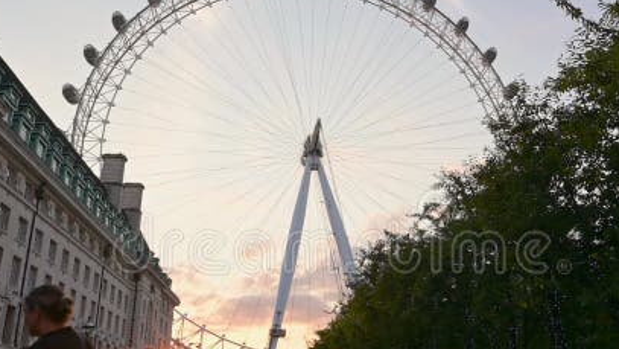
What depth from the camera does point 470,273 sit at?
32.9 metres

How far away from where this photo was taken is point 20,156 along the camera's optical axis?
1937 inches

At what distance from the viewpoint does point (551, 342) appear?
28519mm

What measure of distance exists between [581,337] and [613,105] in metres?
14.3

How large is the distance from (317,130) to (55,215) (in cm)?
2941

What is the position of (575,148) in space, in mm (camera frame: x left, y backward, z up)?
(-9310, -21306, 877)

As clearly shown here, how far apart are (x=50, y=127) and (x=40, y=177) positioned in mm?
6002

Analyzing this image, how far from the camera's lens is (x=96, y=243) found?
7034 cm

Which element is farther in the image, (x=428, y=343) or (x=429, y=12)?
(x=429, y=12)

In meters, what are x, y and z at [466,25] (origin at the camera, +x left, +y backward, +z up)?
(-16.59, -66.02, 15.52)

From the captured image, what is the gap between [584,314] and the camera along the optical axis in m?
22.4

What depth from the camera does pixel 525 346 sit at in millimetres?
31660

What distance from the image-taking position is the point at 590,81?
64.7 feet

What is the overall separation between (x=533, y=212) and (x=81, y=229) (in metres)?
54.0

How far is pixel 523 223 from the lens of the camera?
2244 centimetres

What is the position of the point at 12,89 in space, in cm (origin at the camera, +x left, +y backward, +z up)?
(2248, -4926, 631)

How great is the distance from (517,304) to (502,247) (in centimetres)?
349

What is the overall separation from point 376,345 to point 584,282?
28.9m

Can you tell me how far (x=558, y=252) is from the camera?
22345mm
